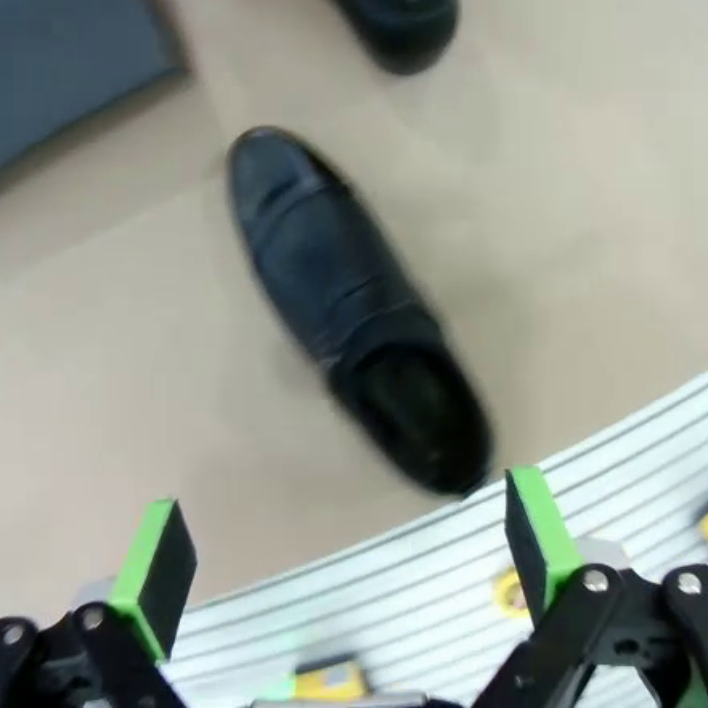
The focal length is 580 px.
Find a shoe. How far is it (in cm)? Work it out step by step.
Location: (328, 270)
Edges: (303, 347), (408, 281)
Apparent size = √((408 - 303)² + (347 - 281)²) = 124 px
True size ≈ 7.6 cm
Depth = focal length × true size / apparent size = 580 × 7.6 / 124 = 35.5 cm
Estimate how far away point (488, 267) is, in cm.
40.0
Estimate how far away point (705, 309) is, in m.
0.394
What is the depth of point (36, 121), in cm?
33.8
